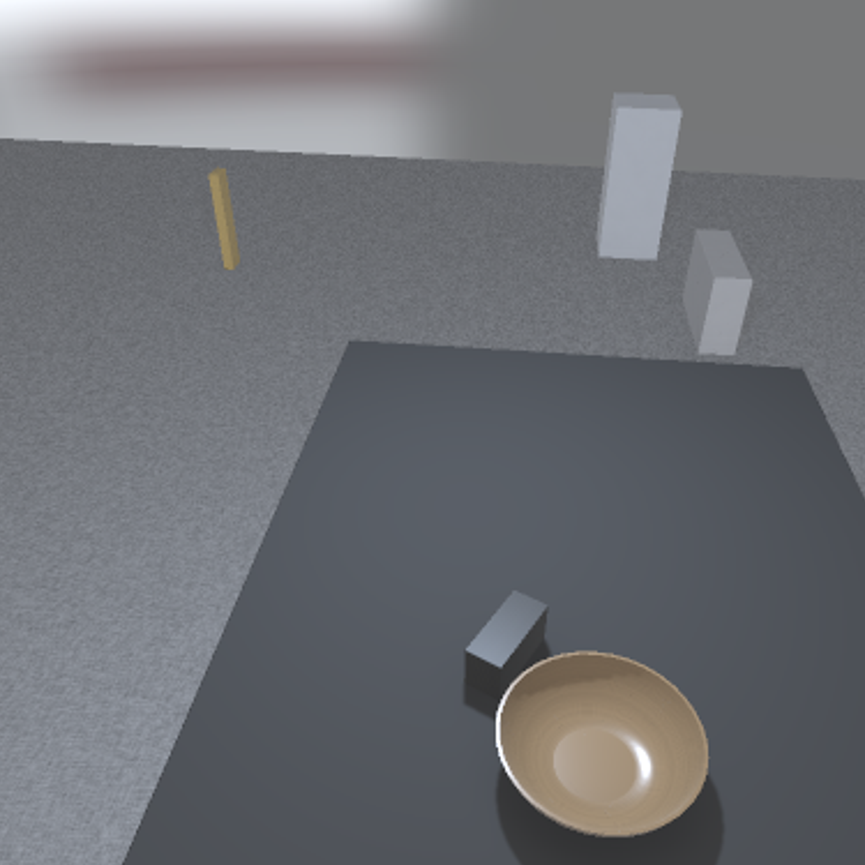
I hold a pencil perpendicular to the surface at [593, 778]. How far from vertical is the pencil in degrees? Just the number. 0
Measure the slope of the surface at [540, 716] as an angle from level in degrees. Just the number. 38
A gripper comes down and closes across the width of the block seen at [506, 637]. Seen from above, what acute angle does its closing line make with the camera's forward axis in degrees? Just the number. 56
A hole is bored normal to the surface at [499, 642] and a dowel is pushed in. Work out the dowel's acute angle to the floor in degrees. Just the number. 89
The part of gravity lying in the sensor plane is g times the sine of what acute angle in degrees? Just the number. 56
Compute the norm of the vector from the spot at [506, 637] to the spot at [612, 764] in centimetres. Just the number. 13.9
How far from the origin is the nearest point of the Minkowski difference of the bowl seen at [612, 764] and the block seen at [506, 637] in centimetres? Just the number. 1.7
